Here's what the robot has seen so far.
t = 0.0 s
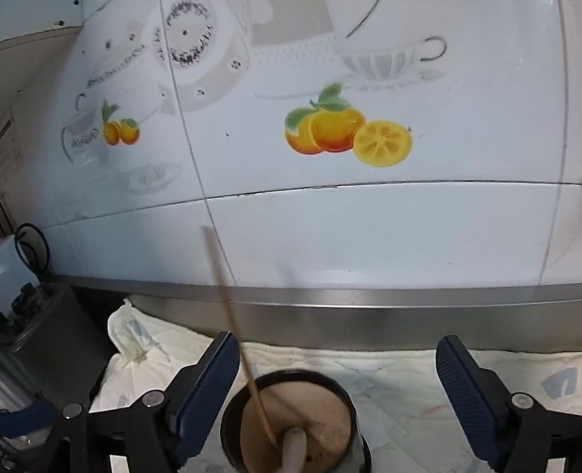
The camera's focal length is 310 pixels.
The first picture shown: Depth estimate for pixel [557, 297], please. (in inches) 8.3 in
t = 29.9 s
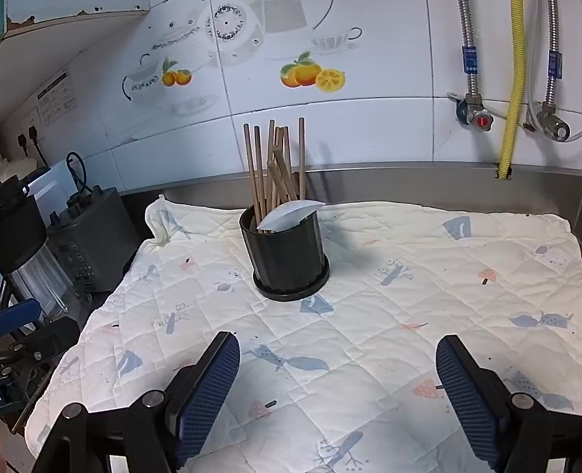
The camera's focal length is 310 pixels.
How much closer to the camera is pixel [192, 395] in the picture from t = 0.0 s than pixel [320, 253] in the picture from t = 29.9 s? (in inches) 13.8 in
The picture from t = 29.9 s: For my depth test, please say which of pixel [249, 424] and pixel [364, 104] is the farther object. pixel [364, 104]
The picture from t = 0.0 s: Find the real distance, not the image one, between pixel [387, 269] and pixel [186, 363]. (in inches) 12.1 in
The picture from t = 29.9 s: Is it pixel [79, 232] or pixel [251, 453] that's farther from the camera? pixel [79, 232]
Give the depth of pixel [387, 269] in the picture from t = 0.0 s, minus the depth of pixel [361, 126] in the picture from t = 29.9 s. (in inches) -7.1 in
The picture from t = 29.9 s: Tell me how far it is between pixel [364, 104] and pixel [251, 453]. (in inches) 19.0 in
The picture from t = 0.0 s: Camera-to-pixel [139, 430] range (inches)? 2.4 in
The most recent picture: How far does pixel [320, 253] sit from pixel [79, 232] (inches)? 16.9 in
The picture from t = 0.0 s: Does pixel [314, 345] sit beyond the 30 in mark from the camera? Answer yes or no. no
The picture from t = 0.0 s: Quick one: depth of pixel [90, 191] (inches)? 14.2 in
